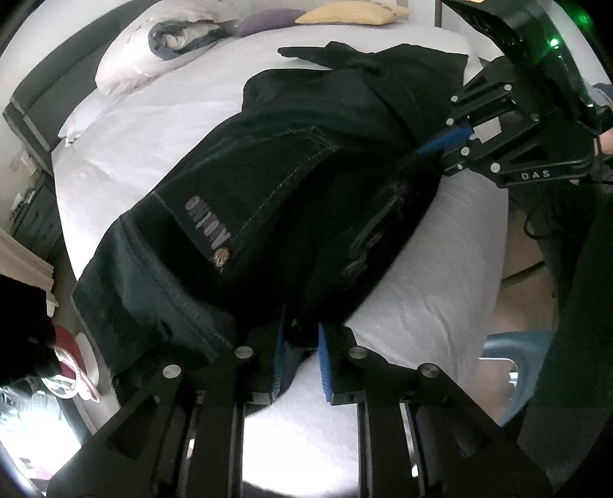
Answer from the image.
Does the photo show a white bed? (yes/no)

yes

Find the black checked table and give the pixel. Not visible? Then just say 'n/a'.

n/a

